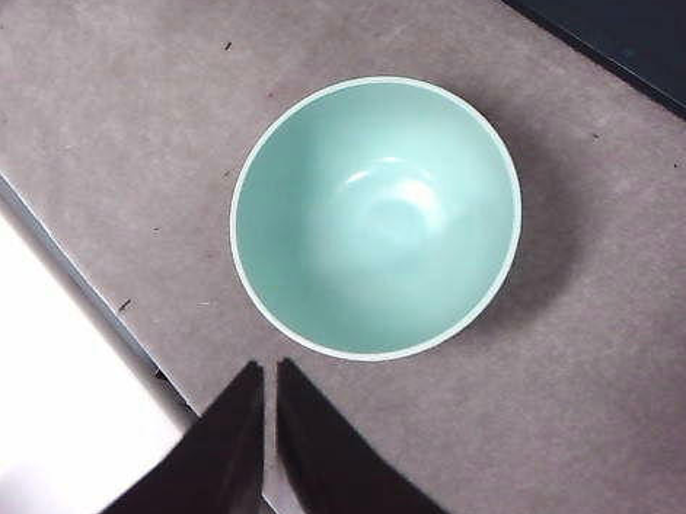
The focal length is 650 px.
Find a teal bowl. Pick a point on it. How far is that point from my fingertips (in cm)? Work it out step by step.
Where the fingertips would meet: pixel (271, 382), depth ~ 12.3 cm
Teal bowl: pixel (376, 217), depth ~ 32.1 cm
Forward = object depth - fingertip depth = 32.1 - 12.3 = 19.8 cm
Right of the fingertips ~ 5.3 cm
Down from the fingertips ~ -3.3 cm
Straight-line distance = sqrt(forward**2 + right**2 + down**2) = sqrt(19.8**2 + 5.3**2 + (-3.3)**2) = 20.8 cm
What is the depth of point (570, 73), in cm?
31.0
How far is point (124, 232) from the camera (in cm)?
37.3
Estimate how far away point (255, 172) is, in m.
0.293
